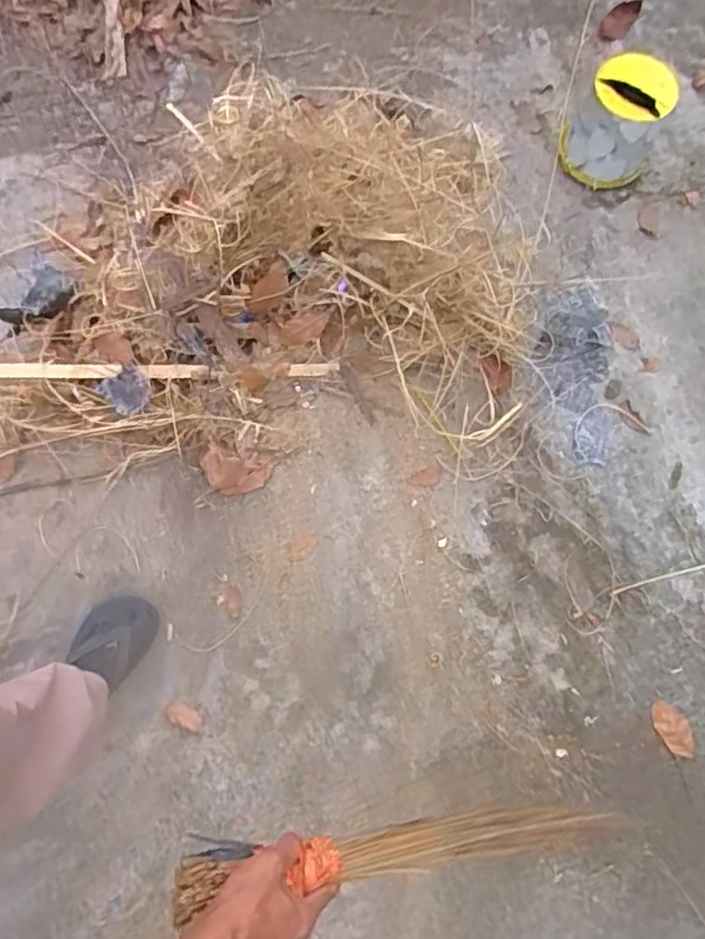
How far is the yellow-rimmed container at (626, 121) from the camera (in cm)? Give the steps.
Edges: (651, 55), (586, 186)
True span ~ 27.1 cm
Span in the image = sqrt((651 - 586)**2 + (186 - 55)**2) = 146 px
Focal length ~ 630 px
Depth = focal length * true span / span in the image = 630 * 27.1 / 146 = 116.9 cm
